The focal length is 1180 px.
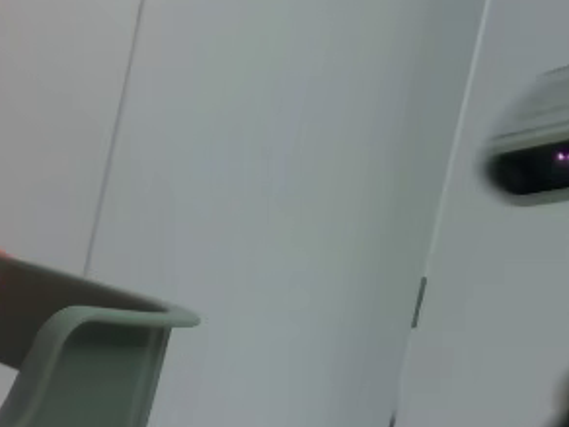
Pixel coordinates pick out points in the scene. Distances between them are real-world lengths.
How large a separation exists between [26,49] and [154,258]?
16.4cm

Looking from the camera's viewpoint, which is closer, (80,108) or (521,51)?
(80,108)

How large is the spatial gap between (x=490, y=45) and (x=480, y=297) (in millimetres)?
217

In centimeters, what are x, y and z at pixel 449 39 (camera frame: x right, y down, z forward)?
(13.6, -14.3, 98.5)

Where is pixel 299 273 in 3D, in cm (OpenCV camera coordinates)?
(1.1, 4.4, 85.4)

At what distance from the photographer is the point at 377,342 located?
963 mm

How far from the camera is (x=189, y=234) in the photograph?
2.450ft

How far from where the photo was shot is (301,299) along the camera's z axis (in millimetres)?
861

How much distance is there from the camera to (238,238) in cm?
78.8

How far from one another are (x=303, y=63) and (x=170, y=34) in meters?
0.142

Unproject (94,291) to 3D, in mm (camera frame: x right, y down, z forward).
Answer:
(-63, 26, 394)

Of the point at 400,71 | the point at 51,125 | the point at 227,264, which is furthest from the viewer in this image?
the point at 400,71

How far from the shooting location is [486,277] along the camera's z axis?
0.984m

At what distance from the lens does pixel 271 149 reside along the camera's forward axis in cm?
80.4

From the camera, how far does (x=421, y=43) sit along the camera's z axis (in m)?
0.949

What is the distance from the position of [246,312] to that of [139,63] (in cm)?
20.6

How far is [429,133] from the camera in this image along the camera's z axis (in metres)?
0.984

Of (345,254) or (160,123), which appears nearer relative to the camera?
(160,123)

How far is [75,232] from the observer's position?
0.662m

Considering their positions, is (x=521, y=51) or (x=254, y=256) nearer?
(x=254, y=256)

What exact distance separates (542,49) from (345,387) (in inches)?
12.90

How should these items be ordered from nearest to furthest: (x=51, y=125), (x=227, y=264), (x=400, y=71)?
(x=51, y=125), (x=227, y=264), (x=400, y=71)

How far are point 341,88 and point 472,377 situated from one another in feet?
0.906
